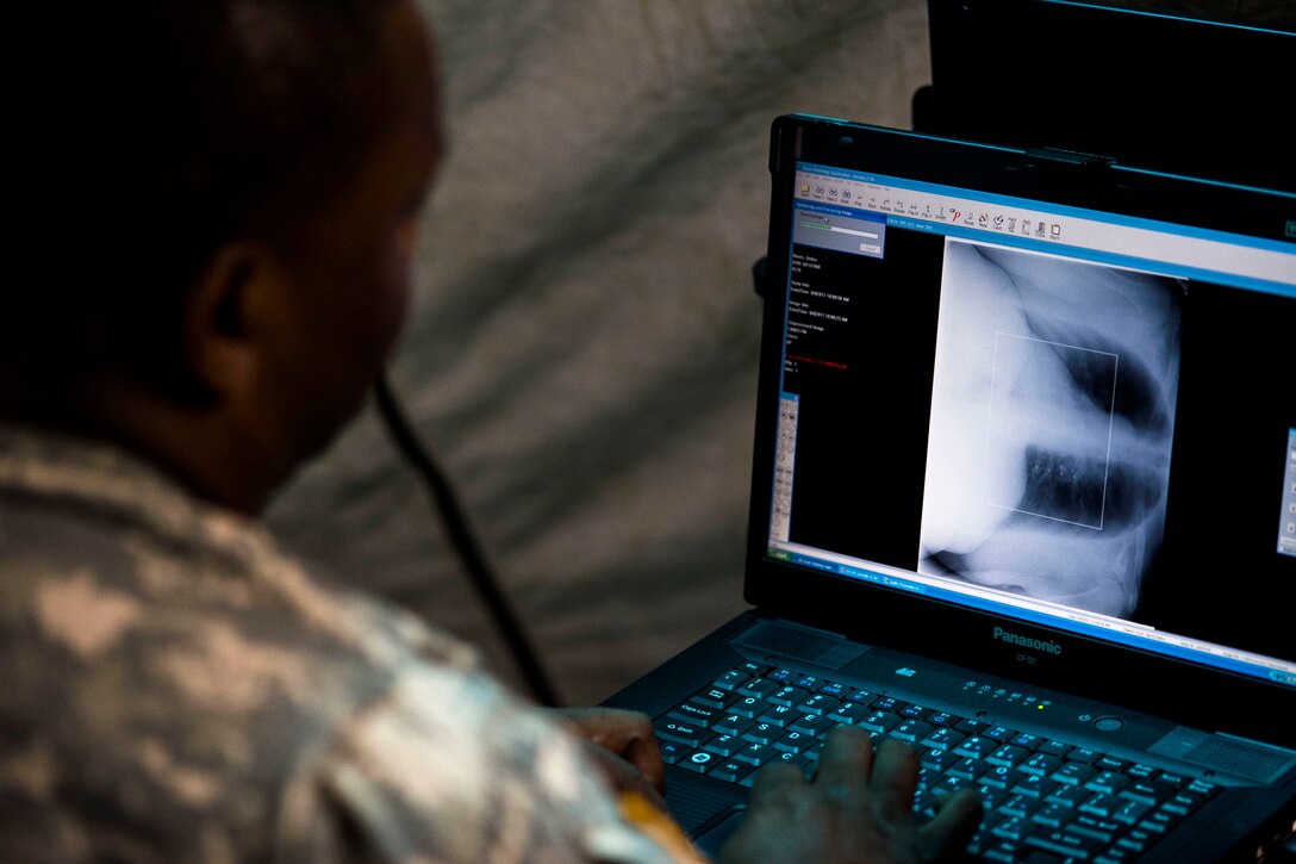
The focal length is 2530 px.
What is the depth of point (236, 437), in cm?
93.6
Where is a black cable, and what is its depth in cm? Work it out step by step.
Position in the image: (466, 542)
Edge pixels: (378, 381), (550, 706)
Apparent span = sqrt((550 - 378)^2 + (706 - 381)^2) = 368 px
Real span ≈ 26.4 cm
Distance from the camera = focal length * real span / apparent span = 2530 * 26.4 / 368 = 181.5 cm
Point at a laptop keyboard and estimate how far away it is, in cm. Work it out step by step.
Position in the image: (954, 760)
Edge pixels: (671, 710), (1179, 819)
Apparent span = sqrt((1179 - 671)^2 + (819 - 710)^2) = 520 px
Real span ≈ 26.2 cm
Distance from the camera = focal length * real span / apparent span = 2530 * 26.2 / 520 = 127.5 cm
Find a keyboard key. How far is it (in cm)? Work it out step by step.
Position in the image: (1063, 844)
Edge pixels: (1026, 837), (1100, 849)
Apparent span = sqrt((1100 - 1026)^2 + (849 - 837)^2) = 75 px
Real span ≈ 3.5 cm
Distance from the camera = focal length * real span / apparent span = 2530 * 3.5 / 75 = 118.1 cm
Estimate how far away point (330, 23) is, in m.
0.90
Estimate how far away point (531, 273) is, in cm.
172.7
